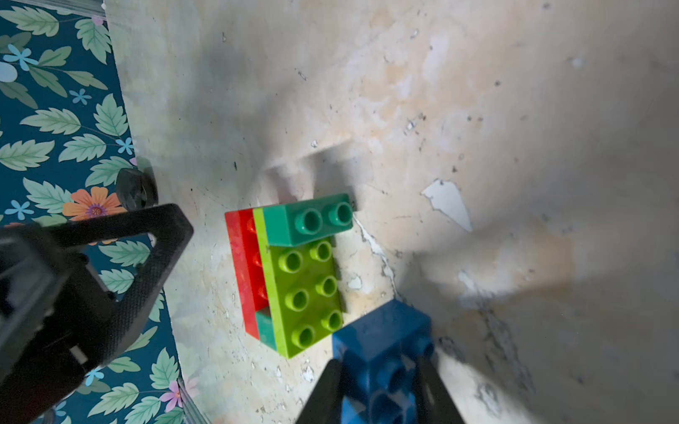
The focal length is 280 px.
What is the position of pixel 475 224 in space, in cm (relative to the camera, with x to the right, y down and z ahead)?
(4.2, 0.4, 8.2)

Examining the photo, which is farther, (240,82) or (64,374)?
(240,82)

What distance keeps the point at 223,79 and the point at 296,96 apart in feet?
0.32

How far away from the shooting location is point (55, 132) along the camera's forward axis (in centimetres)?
59.4

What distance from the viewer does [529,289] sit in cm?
7.3

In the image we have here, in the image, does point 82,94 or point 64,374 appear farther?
point 82,94

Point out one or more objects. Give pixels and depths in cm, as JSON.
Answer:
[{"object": "dark-green brick", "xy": [311, 223], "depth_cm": 11.2}, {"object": "blue brick", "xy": [381, 332], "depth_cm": 9.4}]

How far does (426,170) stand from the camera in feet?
0.30

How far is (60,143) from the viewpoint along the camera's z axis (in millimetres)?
597

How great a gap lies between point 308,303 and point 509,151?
0.10 metres

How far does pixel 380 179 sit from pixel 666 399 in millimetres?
94

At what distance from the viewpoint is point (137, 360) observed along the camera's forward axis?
0.64 meters

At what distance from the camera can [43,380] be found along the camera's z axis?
0.380ft

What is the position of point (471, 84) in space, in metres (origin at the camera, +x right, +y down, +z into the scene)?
(0.038, -0.034, 0.077)

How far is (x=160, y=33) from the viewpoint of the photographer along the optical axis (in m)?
0.32

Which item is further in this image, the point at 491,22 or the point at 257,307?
the point at 257,307

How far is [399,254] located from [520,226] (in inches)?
1.79

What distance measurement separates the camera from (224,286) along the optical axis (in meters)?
0.29
